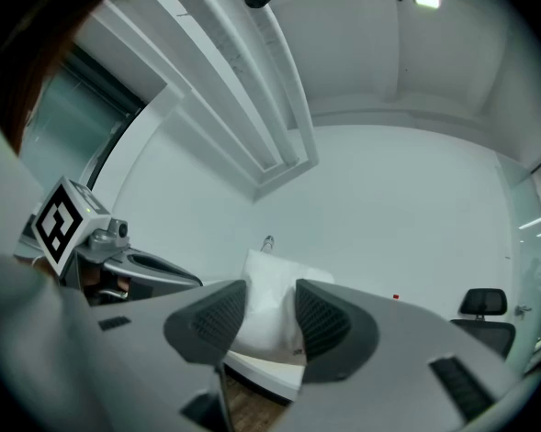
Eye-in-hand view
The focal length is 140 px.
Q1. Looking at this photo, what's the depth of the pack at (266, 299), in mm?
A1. about 110 millimeters

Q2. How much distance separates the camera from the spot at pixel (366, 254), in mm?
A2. about 760 millimeters

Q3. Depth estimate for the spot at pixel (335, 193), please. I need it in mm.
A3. about 969 millimeters

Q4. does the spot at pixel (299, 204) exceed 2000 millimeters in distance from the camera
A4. no

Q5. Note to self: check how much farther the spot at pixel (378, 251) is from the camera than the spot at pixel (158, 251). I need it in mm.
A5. about 140 millimeters

